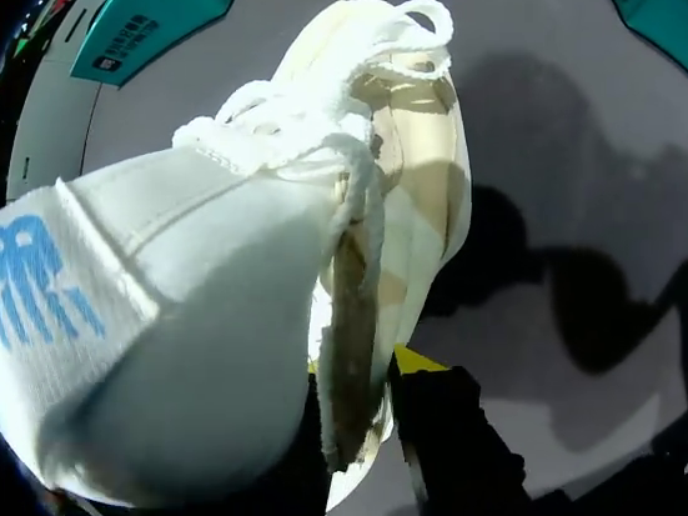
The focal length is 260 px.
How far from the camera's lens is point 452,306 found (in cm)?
14.4

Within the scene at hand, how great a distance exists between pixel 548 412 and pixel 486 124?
0.203 m

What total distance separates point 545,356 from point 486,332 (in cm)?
4.8

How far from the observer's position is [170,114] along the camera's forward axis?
223mm

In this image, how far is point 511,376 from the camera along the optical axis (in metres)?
0.134

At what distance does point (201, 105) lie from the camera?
0.657ft

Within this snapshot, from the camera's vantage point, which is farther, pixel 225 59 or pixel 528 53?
pixel 225 59

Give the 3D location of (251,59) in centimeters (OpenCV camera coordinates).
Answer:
(-8.6, -17.0, 17.3)

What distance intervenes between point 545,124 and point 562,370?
0.158m

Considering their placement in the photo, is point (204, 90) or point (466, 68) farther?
point (204, 90)

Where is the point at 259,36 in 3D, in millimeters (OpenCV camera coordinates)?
(-83, -196, 168)

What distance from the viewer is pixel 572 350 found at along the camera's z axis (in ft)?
0.379

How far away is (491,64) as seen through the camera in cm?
11.0

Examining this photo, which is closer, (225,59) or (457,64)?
(457,64)

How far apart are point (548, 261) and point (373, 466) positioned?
8.74 inches

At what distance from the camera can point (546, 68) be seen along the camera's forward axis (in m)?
0.096

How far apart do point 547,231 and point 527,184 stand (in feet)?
0.097

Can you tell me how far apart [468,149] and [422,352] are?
0.126 m

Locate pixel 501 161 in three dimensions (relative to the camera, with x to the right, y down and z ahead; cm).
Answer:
(8.6, -5.3, 12.1)

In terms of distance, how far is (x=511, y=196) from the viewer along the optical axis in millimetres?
122

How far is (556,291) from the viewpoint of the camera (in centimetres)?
11.8
